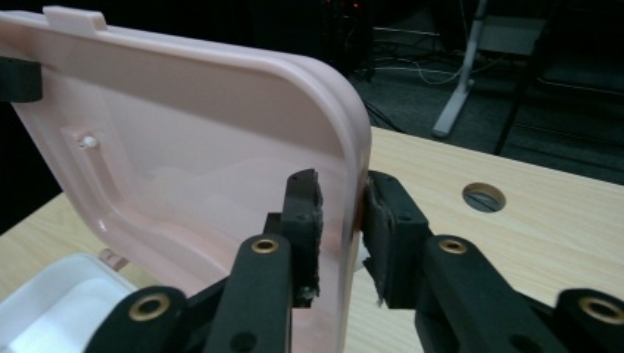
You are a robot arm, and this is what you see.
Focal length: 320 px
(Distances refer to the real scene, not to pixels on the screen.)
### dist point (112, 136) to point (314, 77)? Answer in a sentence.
Point (112, 136) and point (314, 77) sit about 17.7 centimeters from each other.

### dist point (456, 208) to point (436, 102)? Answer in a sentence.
Point (456, 208) and point (436, 102) sit about 137.6 centimeters from each other.

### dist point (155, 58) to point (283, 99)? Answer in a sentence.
Point (155, 58) and point (283, 99) sit about 6.8 centimeters from each other.

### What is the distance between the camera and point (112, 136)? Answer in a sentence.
Point (112, 136) has a depth from the camera of 20.5 centimeters.

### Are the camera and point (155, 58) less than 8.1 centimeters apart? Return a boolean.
False

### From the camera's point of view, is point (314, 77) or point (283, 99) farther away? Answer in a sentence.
As for point (283, 99) and point (314, 77), the farther away is point (283, 99).

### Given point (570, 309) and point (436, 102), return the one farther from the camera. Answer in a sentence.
Comparing point (436, 102) and point (570, 309), the more distant object is point (436, 102).

